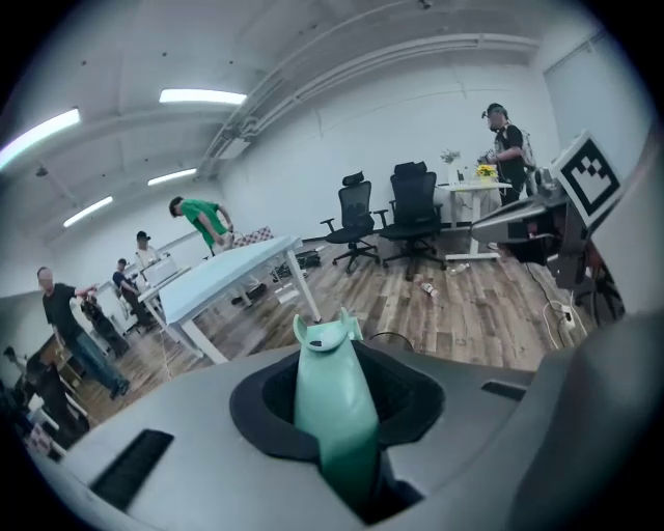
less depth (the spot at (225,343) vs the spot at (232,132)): spot at (225,343)
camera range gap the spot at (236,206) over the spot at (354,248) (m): 2.6
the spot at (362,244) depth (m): 2.6
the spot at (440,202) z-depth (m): 2.1
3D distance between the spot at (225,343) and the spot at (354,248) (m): 1.9
